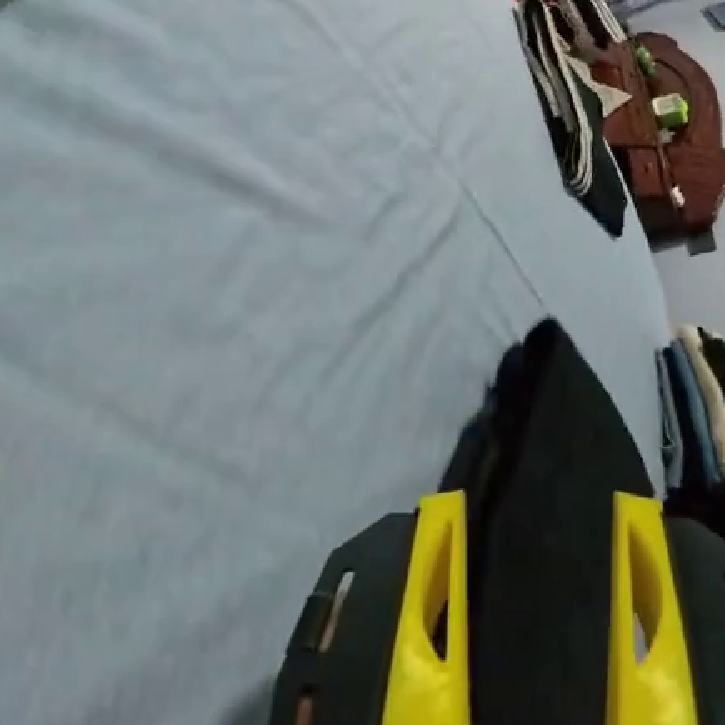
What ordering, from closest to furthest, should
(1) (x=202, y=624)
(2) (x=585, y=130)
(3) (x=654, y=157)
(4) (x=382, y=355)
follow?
(1) (x=202, y=624) → (4) (x=382, y=355) → (2) (x=585, y=130) → (3) (x=654, y=157)

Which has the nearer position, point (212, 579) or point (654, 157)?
point (212, 579)

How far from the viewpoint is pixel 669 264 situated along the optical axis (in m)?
1.34

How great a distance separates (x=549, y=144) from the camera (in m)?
0.57

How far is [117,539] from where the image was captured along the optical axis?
0.466 ft

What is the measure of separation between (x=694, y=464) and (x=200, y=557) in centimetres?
79.1

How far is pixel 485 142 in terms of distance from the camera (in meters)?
0.42

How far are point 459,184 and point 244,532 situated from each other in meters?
0.30

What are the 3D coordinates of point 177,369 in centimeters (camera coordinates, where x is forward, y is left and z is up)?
(17.6, 6.9, 0.1)

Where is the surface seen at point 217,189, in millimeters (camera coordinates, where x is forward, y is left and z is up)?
(209, 67, 77)

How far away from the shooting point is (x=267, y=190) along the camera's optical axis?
22.9 cm

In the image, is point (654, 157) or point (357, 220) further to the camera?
point (654, 157)

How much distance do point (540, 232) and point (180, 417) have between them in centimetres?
41.1

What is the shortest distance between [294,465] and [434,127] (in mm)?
286

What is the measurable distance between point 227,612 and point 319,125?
24.5 centimetres

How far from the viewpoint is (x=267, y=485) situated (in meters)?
0.19

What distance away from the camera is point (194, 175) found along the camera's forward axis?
8.00 inches

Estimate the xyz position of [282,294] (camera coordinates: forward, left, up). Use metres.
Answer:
(0.220, 0.036, 0.031)

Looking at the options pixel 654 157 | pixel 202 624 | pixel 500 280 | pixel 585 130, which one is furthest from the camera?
pixel 654 157

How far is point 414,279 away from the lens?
0.29 m

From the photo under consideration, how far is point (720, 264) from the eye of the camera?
1.20 m

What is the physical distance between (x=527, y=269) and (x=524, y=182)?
0.366 ft

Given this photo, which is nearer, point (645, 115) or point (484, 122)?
point (484, 122)
